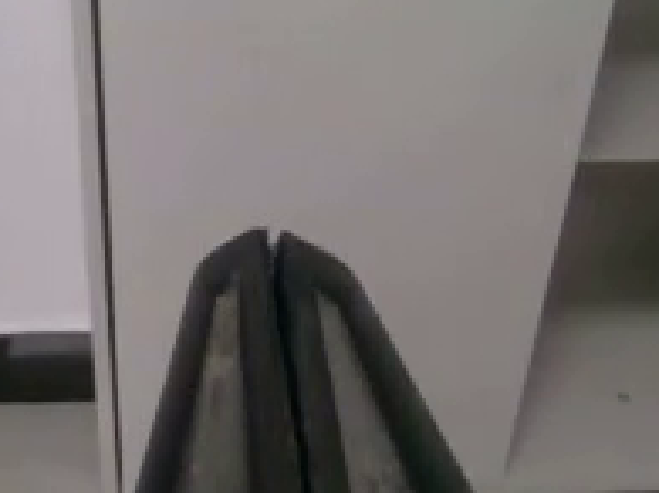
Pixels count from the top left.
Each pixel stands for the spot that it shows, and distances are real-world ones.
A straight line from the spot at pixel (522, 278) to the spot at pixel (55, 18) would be 34.6 cm long.
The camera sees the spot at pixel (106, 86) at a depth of 47.6 cm.
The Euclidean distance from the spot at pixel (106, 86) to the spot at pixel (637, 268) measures 49.9 cm.
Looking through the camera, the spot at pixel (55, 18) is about 70.8 cm away.
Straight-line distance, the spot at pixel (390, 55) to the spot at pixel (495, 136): 6.9 cm.
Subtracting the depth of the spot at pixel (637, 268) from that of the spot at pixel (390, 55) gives -35.0 cm.
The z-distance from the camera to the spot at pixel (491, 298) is 58.3 cm.
